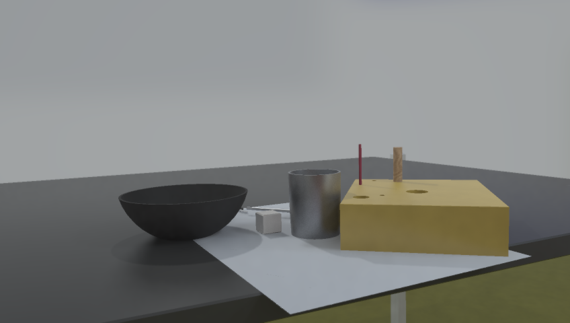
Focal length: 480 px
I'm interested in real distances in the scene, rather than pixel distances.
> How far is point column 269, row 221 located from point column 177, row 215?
0.130 m.
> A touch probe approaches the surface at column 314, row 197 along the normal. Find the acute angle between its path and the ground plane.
1°.
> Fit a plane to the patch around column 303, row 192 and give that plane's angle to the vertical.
1°.
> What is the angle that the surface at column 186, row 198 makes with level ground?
60°.
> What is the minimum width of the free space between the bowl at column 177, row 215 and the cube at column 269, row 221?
0.021 m.
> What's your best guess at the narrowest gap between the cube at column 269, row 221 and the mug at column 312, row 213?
0.013 m.
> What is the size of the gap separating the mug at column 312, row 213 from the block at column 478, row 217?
0.008 m.
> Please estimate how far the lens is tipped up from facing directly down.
85°.
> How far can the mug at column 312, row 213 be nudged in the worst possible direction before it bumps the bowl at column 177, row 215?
0.058 m.
